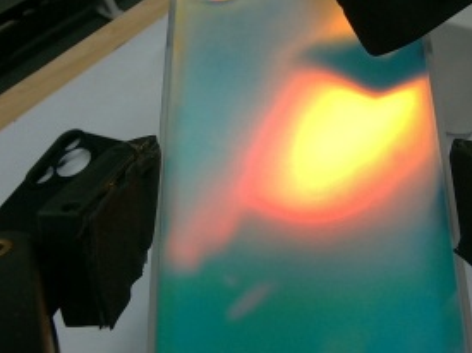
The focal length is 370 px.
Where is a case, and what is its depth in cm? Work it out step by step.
Position in the image: (304, 266)
Edges: (163, 147), (440, 147)
Apparent span = 440 - 163 = 277 px
Physical span ≈ 6.6 cm
Distance = focal length * physical span / apparent span = 370 * 6.6 / 277 = 8.8 cm
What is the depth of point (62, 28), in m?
1.800
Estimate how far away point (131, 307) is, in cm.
22.9
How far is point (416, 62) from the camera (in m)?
0.095
